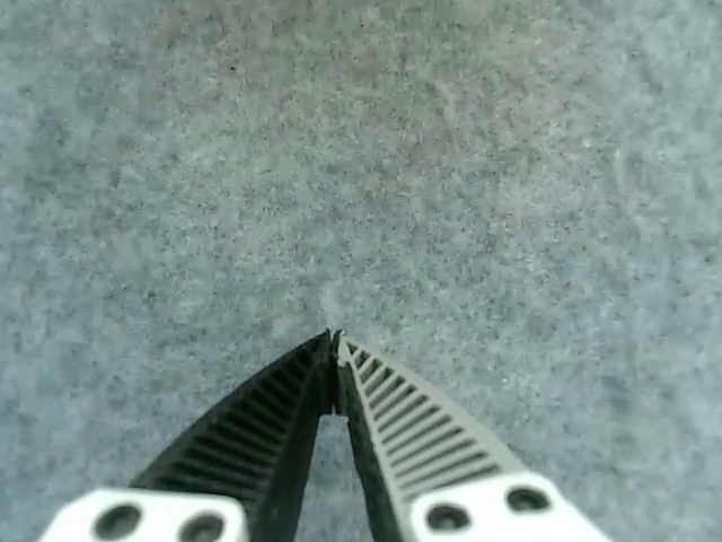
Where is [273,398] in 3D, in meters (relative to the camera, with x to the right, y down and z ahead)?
(-0.018, 0.026, 0.105)

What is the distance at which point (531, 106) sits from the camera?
14.3cm

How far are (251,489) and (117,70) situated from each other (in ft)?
0.440

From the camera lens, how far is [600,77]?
0.144 metres

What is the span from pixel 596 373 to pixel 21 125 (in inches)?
7.06

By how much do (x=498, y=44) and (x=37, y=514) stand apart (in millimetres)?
178

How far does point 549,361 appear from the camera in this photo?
0.129 metres

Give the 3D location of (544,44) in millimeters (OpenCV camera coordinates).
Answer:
(53, -65, 146)

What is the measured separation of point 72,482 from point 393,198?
0.113 meters

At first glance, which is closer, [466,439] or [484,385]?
[466,439]

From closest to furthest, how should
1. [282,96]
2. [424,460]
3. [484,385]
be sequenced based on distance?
[424,460] → [484,385] → [282,96]

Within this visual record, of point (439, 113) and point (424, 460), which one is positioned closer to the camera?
point (424, 460)

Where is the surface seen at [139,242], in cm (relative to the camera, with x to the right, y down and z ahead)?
(-6.2, -0.8, 14.5)

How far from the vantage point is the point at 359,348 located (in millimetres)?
118

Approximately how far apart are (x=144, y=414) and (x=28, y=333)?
0.141 ft

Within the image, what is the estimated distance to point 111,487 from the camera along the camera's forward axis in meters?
0.130

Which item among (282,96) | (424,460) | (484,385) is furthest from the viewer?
(282,96)

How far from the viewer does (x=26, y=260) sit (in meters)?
0.148

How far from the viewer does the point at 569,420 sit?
0.126 metres

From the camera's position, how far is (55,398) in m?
0.138

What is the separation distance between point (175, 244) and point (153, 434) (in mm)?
51

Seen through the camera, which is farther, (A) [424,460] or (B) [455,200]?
(B) [455,200]

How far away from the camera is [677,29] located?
0.145 meters
